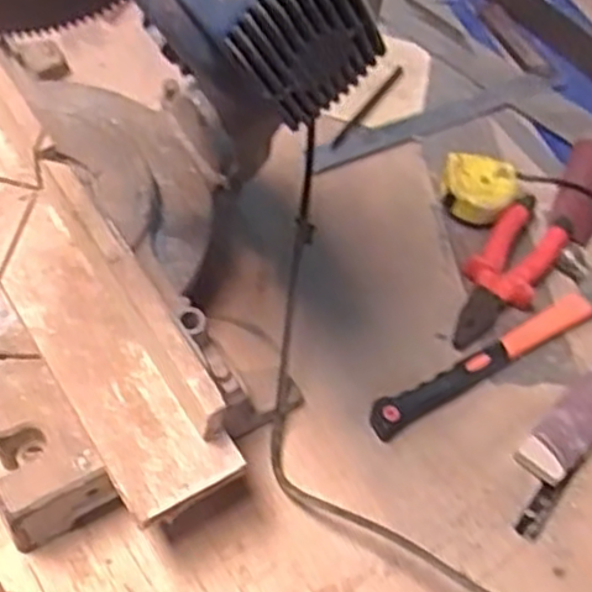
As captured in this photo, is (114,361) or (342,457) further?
(342,457)

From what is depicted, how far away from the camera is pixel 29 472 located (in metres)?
0.566

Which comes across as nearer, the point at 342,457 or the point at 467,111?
the point at 342,457

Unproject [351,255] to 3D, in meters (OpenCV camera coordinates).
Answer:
(0.048, -0.035, 0.775)

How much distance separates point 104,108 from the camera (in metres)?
0.738

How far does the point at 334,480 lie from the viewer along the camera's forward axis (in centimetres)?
66.5

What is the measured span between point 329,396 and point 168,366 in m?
0.183

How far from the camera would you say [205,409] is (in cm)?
55.0

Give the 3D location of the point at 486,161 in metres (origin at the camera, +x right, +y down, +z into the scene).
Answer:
(0.174, -0.122, 0.821)

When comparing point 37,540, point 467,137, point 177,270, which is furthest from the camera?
point 467,137

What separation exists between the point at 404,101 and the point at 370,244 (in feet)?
0.621

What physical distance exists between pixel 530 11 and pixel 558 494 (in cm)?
56.2

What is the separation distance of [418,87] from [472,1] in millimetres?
141

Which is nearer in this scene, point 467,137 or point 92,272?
point 92,272

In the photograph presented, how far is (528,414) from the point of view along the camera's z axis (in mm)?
728

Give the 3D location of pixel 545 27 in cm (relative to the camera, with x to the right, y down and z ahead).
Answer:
(26.8, -28.7, 98.5)

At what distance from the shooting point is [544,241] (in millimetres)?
799

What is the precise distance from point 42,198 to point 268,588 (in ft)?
1.143

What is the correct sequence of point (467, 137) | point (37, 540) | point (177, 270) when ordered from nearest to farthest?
point (37, 540) → point (177, 270) → point (467, 137)

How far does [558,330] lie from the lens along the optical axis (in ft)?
2.481

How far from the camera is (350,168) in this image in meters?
0.836

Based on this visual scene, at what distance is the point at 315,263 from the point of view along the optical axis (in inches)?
29.95

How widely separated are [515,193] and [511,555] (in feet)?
1.110
